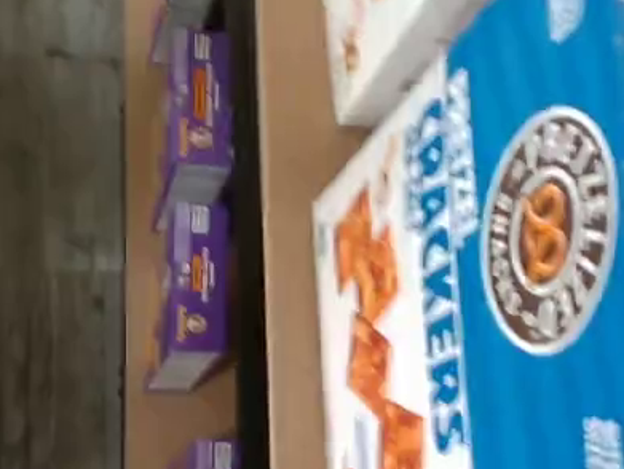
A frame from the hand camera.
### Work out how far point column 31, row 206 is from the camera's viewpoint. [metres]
Close to 1.108 meters.

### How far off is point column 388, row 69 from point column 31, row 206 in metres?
~0.816 meters

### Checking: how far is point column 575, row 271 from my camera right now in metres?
Around 0.204 meters.

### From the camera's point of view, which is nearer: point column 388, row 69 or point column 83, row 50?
Looks like point column 388, row 69.

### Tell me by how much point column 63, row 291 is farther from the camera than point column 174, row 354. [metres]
The gap is 0.249 meters.

